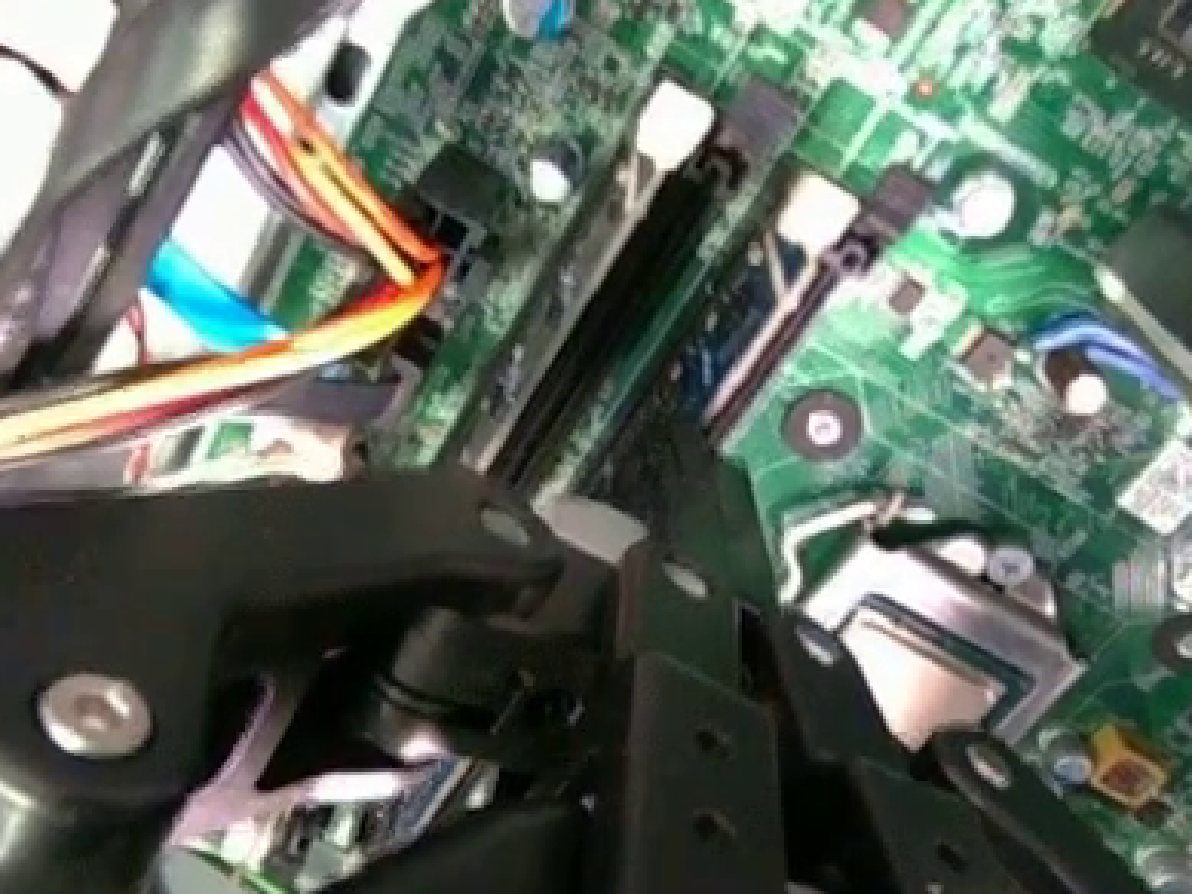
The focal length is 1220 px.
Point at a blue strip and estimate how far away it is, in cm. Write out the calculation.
Location: (182, 286)
Opposite edges: (152, 264), (255, 345)
Apparent size = √((255 − 152)² + (345 − 264)²) = 131 px
Physical size ≈ 1.4 cm
Distance from the camera = focal length × physical size / apparent size = 1220 × 1.4 / 131 = 13.0 cm
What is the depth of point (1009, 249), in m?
0.168
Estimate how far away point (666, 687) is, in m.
0.100
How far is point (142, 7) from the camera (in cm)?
10.3
